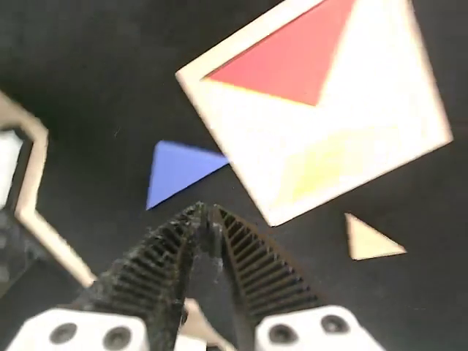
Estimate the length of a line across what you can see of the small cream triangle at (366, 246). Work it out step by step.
Real size ≈ 2.7 cm
Opposite edges: (358, 260), (377, 230)
Apparent size = √((377 - 358)² + (260 - 230)²) = 36 px
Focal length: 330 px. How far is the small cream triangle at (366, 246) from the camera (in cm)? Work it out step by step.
Distance from the camera = focal length × real size / apparent size = 330 × 2.7 / 36 = 24.8 cm
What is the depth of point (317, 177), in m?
0.218
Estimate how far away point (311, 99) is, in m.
0.198
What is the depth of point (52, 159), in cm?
21.8
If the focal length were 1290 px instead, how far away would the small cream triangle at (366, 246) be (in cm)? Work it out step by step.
Distance from the camera = focal length × real size / apparent size = 1290 × 2.7 / 36 = 96.8 cm
